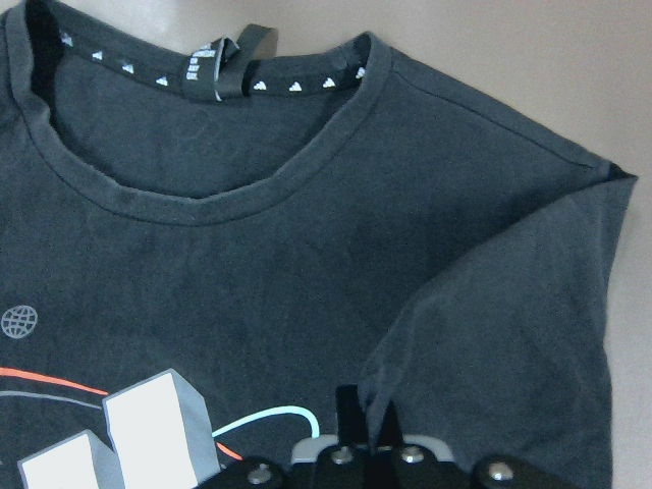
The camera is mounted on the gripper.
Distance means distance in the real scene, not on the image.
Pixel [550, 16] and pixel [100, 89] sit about 25.9 cm from each other.
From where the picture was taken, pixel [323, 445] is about 11.2 cm away.
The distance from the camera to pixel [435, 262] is 23.3 cm.
